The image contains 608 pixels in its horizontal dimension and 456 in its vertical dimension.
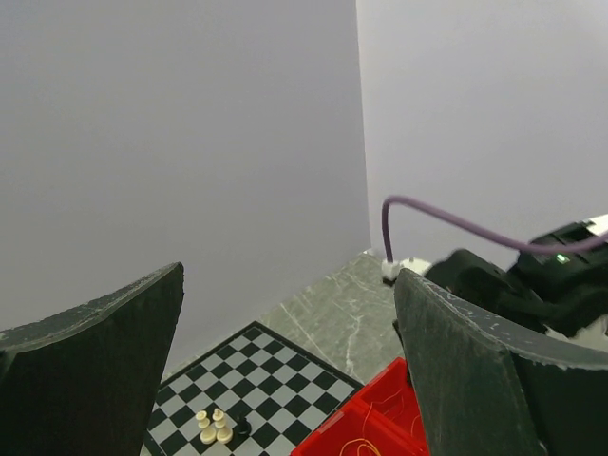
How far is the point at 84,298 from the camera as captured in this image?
63.6 cm

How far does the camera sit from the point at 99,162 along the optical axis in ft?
1.981

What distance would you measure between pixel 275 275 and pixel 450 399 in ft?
2.741

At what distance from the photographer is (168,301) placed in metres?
0.132

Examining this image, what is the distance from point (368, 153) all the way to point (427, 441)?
0.966 m

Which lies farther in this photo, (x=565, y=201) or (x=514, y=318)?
(x=565, y=201)

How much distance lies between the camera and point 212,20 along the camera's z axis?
2.201ft

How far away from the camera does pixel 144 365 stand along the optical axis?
0.370ft

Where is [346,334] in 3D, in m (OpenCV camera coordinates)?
(0.095, 0.227, 0.807)

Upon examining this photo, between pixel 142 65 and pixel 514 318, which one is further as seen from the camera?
pixel 142 65

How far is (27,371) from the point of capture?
0.213 feet

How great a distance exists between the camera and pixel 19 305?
57.6 cm

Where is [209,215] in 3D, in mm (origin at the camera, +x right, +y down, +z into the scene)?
(-190, -31, 759)

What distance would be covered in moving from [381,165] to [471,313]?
3.105 feet

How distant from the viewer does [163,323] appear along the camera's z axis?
0.128m

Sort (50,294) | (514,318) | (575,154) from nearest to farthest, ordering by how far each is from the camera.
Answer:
(514,318) < (50,294) < (575,154)

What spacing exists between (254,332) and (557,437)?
31.52 inches
